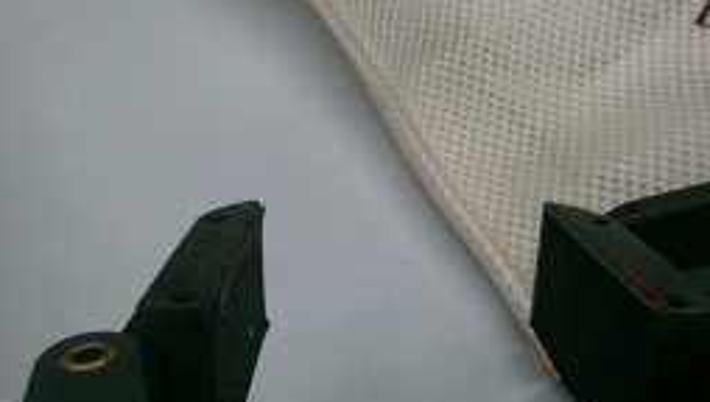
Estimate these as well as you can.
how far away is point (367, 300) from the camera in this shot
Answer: 20.1 centimetres.
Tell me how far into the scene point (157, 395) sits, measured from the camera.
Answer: 7.5 centimetres.
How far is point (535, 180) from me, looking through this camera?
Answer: 22.3 centimetres.
